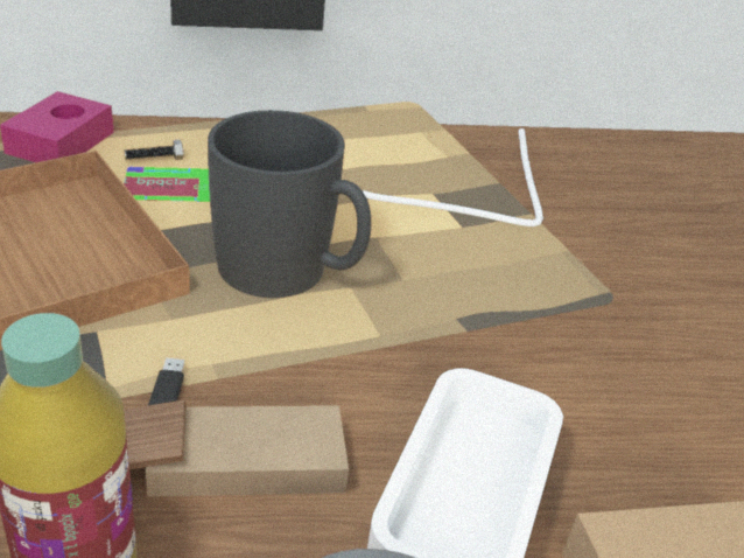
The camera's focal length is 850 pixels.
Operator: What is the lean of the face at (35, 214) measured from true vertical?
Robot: roughly 90°
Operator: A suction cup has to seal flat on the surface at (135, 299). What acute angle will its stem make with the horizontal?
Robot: roughly 0°
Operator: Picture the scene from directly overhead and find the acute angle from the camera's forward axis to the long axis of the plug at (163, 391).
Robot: roughly 3°
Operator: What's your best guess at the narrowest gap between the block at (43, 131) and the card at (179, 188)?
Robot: roughly 4.8 cm
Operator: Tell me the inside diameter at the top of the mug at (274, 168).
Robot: roughly 8.5 cm
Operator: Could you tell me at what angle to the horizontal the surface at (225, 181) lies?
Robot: roughly 89°
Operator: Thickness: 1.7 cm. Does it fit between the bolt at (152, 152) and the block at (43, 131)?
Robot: yes
